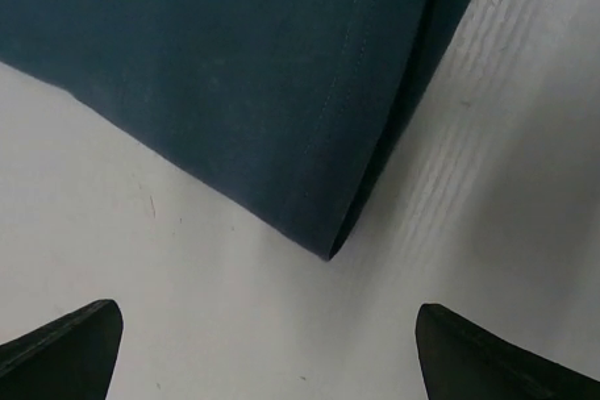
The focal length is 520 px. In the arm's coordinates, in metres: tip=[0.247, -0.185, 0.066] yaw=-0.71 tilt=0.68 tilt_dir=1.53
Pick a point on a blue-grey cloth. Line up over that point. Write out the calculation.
Blue-grey cloth: pixel (263, 57)
Spot straight below the gripper: (333, 256)
Error right in the picture: about -0.025 m
Error up in the picture: about 0.070 m
Picture right, in the arm's axes = (cos(yaw), sin(yaw)) = (cos(-0.71), sin(-0.71)) = (0.758, -0.652)
Picture up, in the arm's axes = (-sin(yaw), cos(yaw)) = (0.652, 0.758)
Move = error right * picture right + error up * picture up = -0.025 * (0.758, -0.652) + 0.070 * (0.652, 0.758) = (0.027, 0.069) m
Goal = tip + move = (0.247, -0.185) + (0.027, 0.069) = (0.274, -0.116) m
Length of the move = sqrt(0.027^2 + 0.069^2) = 0.074 m
Lined up to begin with (within 0.02 m)? 0.074 >= 0.02, so no
